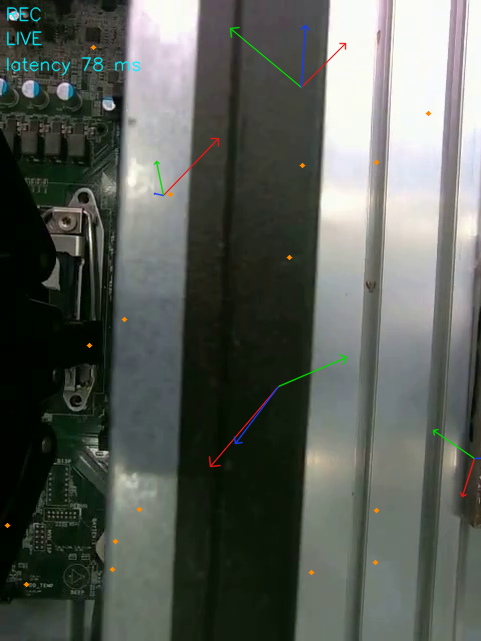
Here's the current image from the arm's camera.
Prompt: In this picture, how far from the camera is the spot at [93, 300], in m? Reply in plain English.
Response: 0.181 m or so.

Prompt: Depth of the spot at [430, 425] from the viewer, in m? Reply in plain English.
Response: Its depth is about 0.218 m.

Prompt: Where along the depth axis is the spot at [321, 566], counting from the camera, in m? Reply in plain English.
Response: Depth: 0.220 m.

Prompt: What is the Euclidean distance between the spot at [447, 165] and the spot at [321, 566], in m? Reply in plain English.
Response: Looks like 0.232 m.

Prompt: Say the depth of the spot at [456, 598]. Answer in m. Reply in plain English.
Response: It's roughly 0.221 m from the lens.

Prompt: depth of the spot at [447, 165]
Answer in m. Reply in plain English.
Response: Roughly 0.215 m.

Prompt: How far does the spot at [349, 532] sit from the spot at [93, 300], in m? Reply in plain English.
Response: My estimate is 0.185 m.

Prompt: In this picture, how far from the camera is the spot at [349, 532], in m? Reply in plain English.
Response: Looks like 0.221 m.

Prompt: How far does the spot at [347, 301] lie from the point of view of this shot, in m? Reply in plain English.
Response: 0.218 m from the camera.

